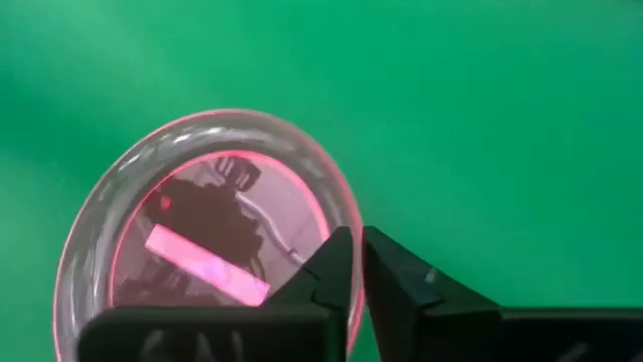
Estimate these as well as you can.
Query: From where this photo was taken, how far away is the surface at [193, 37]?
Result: ~21.4 centimetres.
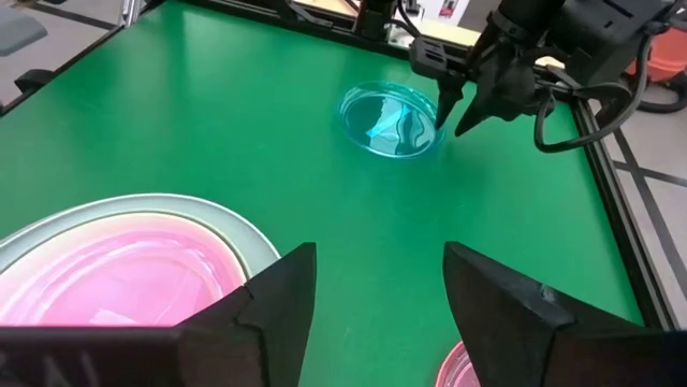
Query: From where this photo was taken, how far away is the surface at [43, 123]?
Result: ~38.0 centimetres.
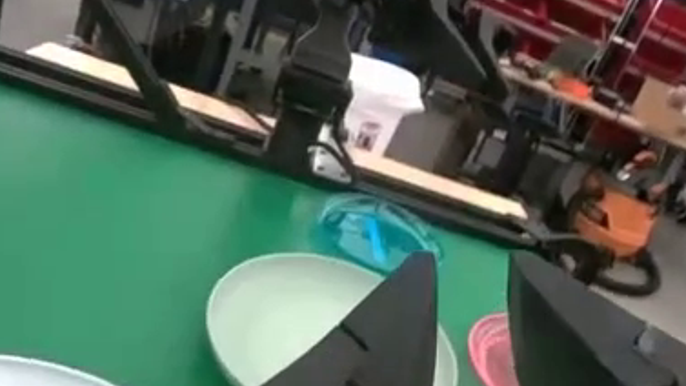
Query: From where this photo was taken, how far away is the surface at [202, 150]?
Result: ~71.1 centimetres.
